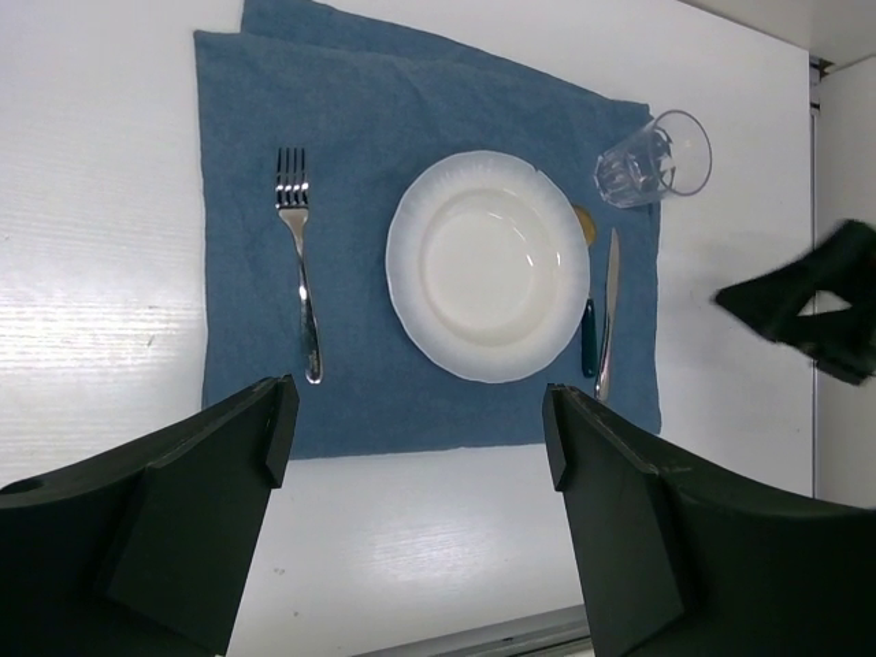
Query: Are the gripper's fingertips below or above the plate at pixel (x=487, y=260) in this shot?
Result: below
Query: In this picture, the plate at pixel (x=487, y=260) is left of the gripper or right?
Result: right
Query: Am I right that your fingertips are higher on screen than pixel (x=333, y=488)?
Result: yes
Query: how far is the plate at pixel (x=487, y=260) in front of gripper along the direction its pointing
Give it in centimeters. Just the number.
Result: 29.9
